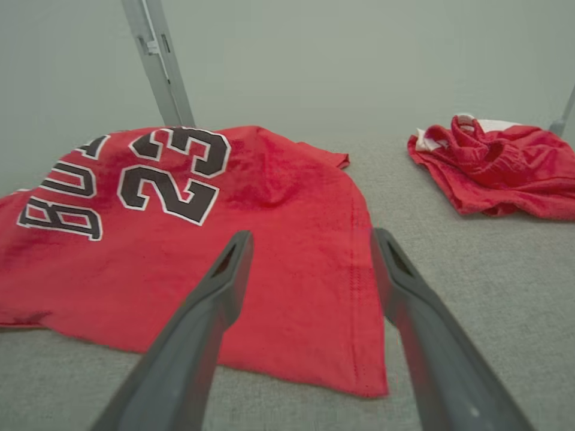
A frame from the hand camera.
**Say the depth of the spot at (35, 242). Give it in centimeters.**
24

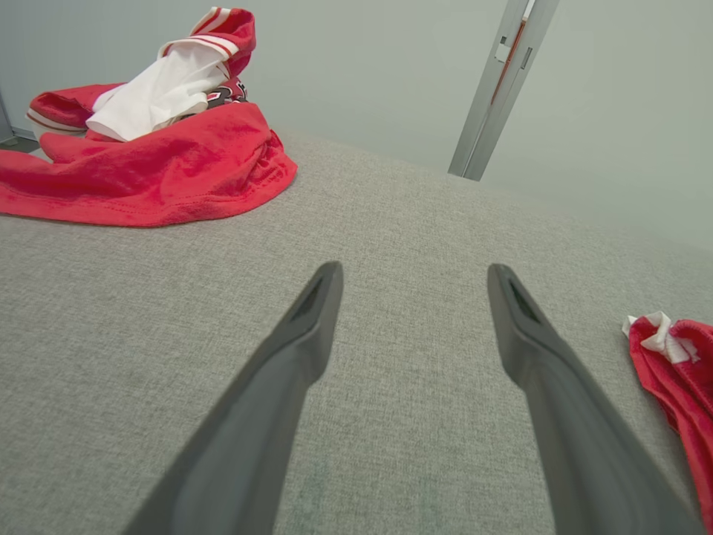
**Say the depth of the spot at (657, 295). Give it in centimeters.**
29

